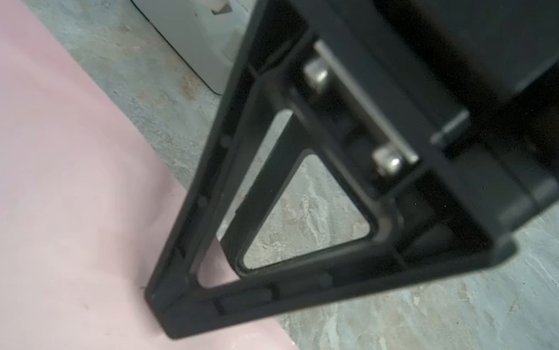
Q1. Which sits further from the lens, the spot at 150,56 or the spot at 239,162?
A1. the spot at 150,56

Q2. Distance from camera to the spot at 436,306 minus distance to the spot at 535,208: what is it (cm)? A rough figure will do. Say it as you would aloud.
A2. twenty-one centimetres

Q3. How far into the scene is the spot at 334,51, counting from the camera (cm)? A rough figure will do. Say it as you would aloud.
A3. seven centimetres

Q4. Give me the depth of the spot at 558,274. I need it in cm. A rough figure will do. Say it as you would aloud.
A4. forty-one centimetres

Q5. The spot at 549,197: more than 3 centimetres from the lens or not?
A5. yep

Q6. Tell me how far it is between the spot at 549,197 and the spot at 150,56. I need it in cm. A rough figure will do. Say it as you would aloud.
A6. twenty-five centimetres

